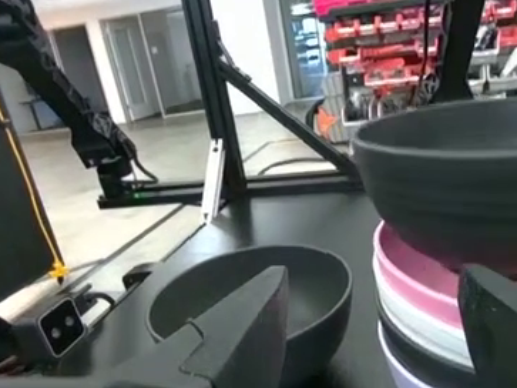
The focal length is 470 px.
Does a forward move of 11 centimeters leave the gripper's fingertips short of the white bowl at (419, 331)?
no
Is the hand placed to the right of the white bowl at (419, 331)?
no
